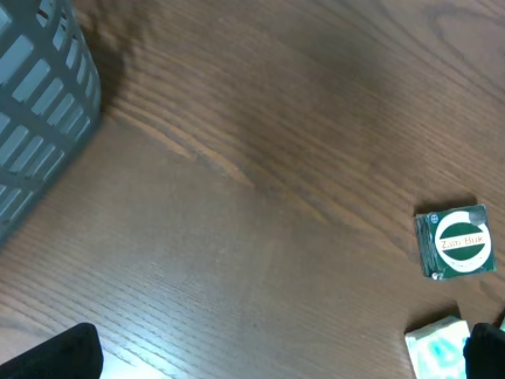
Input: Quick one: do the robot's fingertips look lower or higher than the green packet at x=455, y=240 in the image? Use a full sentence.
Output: In the image, the robot's fingertips appear lower than the green packet at x=455, y=240.
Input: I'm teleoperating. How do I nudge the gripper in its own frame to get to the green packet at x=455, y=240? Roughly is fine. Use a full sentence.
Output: The hand-frame displacement from the fingertips to the green packet at x=455, y=240 is 16 centimetres to the right, 10 centimetres down and 23 centimetres forward.
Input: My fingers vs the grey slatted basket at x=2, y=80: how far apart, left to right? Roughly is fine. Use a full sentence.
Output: Compared with the fingertips, the grey slatted basket at x=2, y=80 sits off to the side by 13 centimetres to the left.
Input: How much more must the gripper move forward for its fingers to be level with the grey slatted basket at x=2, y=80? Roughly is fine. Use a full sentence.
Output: The approach depth from the fingertips to the grey slatted basket at x=2, y=80 is about 12 centimetres.
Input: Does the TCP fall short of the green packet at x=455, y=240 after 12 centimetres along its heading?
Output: Yes.
